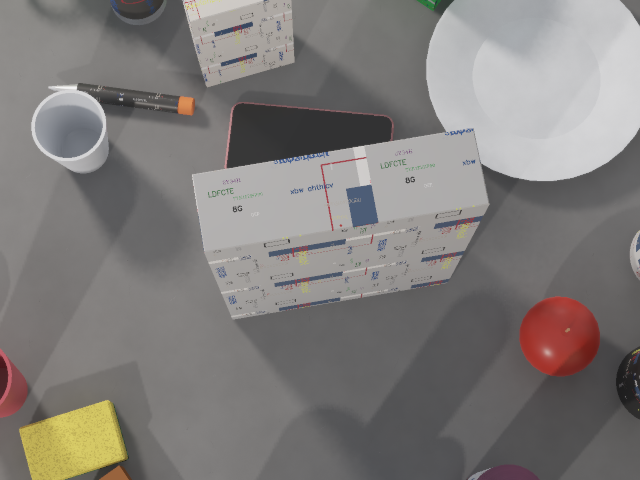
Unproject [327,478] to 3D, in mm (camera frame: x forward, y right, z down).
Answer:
(1176, 7, 219)

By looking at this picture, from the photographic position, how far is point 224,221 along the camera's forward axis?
2.991 feet

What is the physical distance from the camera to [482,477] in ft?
3.448

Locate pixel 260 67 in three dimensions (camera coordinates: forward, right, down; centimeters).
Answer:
(124.7, -5.8, -16.8)

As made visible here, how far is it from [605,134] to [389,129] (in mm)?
208

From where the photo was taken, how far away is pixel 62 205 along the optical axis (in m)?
1.232

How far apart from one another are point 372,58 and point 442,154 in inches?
14.29

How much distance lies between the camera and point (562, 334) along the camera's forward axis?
1137 mm

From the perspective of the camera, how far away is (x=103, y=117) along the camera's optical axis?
46.01 inches

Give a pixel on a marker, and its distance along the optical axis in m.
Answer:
[134,98], 1.237 m

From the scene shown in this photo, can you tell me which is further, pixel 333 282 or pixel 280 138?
pixel 280 138

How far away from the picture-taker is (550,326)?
1.141 metres

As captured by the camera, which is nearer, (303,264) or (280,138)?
(303,264)

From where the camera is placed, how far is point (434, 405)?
1.190 m

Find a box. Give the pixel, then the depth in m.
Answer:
[341,222], 0.911 m

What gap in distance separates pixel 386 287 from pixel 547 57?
28.7 centimetres

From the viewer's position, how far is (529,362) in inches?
47.21

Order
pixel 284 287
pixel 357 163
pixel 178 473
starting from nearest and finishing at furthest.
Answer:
pixel 357 163
pixel 284 287
pixel 178 473

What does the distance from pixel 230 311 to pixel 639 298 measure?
0.387 meters
